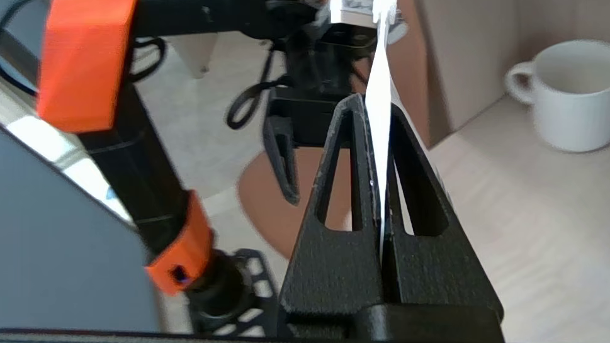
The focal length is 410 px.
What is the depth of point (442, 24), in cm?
43.3
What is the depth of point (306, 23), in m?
0.373
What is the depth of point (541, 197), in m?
0.443
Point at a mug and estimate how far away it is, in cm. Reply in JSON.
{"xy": [576, 96], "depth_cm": 40.4}
